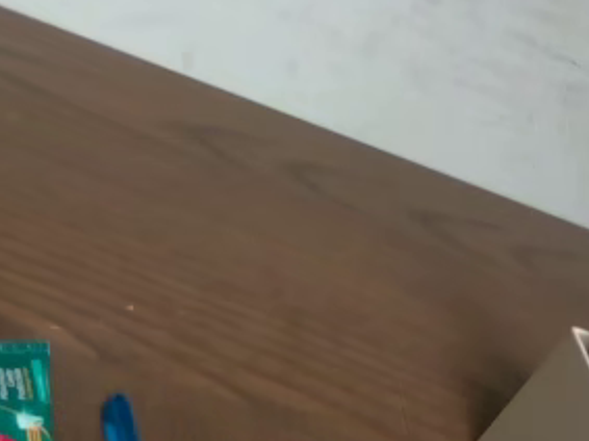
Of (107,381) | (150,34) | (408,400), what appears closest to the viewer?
(107,381)

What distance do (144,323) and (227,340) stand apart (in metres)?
0.045

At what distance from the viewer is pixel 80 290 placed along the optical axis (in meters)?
0.345

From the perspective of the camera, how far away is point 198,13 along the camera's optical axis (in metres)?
0.578

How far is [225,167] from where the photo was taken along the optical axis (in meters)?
0.503

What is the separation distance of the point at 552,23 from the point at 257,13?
25.1cm

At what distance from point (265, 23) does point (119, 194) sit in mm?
235

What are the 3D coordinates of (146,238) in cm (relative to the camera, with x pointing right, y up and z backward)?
(-8.9, -1.0, -40.1)

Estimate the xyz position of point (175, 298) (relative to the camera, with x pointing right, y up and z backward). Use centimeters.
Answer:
(-6.5, -4.3, -36.9)

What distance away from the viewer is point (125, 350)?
0.325m

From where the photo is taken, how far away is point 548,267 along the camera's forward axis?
0.580 m

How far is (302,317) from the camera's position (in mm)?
398

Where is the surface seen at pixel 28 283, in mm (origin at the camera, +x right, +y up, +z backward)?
(-134, -32, -335)

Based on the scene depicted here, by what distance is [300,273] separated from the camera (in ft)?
1.418

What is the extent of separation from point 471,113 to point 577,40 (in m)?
0.106

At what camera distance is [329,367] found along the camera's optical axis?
37.2cm

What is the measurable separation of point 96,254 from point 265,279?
0.336ft

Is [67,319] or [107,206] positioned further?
[107,206]

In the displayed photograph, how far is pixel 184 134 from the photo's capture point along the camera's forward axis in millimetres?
519

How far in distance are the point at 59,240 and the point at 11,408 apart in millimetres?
128

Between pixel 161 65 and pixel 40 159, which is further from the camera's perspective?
pixel 161 65

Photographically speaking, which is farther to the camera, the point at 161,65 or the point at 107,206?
the point at 161,65

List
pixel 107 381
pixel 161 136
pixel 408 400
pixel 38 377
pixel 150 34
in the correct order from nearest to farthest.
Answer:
pixel 38 377 → pixel 107 381 → pixel 408 400 → pixel 161 136 → pixel 150 34
